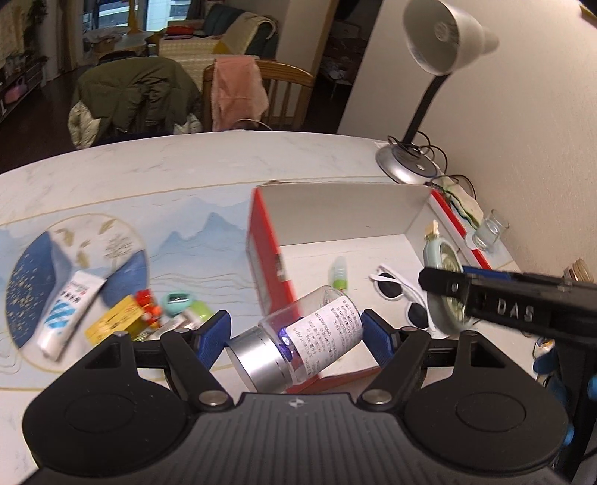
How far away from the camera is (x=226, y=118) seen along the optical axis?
1.031 meters

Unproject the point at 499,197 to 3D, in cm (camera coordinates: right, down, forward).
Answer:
(55.4, -13.9, 60.7)

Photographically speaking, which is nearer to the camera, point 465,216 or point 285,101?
point 465,216

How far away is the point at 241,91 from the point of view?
97.6cm

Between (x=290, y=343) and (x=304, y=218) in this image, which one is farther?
(x=304, y=218)

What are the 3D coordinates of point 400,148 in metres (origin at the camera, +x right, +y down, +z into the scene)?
(0.264, -0.254, 0.640)

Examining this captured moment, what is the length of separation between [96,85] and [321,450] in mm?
1303

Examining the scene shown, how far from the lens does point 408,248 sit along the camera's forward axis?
0.457m

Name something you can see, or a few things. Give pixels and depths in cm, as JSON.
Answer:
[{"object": "desk lamp", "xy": [440, 40], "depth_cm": 32.3}, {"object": "red box", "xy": [267, 261], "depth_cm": 28.3}, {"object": "labelled bottle", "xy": [298, 344], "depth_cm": 12.5}, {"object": "worktop", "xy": [209, 168], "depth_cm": 48.1}, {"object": "green coat", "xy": [134, 89], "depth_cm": 88.5}]

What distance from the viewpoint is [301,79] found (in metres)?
1.002

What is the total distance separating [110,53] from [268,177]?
3.126 m

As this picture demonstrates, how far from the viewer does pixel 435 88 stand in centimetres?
49.3

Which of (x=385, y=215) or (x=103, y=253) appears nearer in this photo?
(x=103, y=253)

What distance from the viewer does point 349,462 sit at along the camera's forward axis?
0.040 metres

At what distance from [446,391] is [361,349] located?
27.4 cm

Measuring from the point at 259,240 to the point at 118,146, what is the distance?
16.75 inches

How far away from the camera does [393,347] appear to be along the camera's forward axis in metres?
0.102

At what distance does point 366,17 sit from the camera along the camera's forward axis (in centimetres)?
339.9
